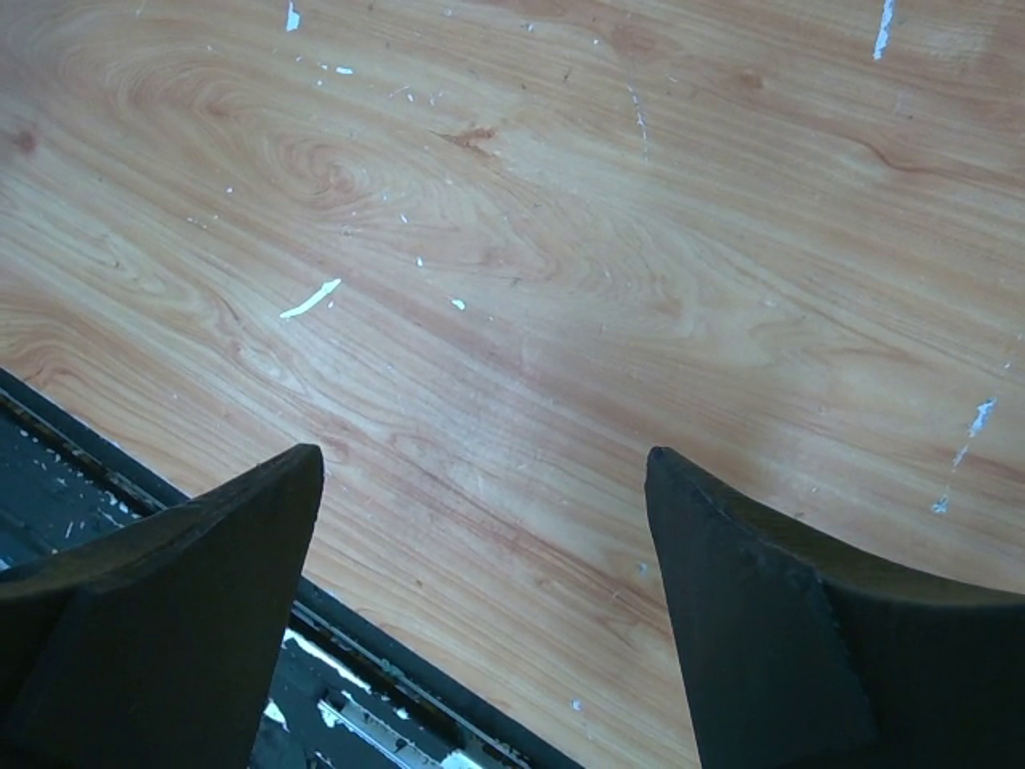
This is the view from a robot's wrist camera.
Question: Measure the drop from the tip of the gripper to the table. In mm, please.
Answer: 100mm.

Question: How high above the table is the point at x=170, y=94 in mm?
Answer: 0mm.

